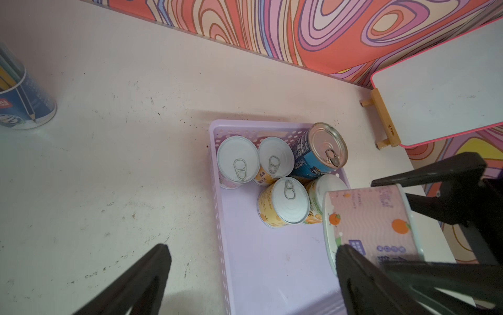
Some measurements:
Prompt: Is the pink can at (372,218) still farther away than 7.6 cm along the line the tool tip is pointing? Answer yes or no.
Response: no

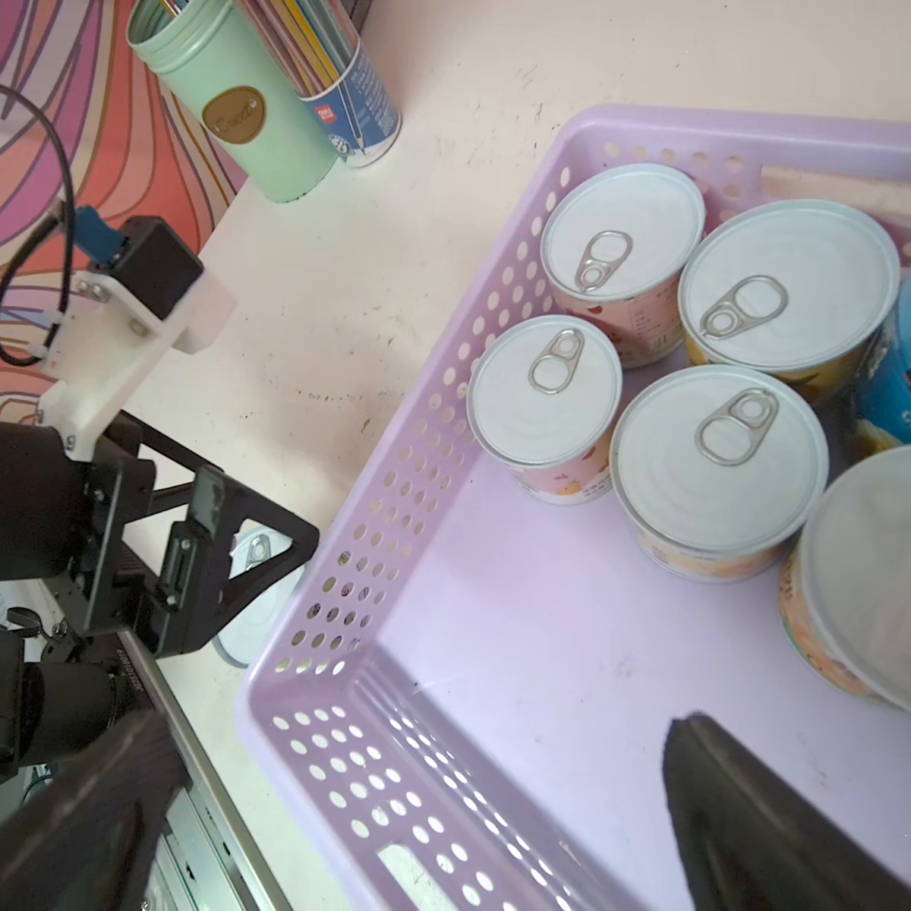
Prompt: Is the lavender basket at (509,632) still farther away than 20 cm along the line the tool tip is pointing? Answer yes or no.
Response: no

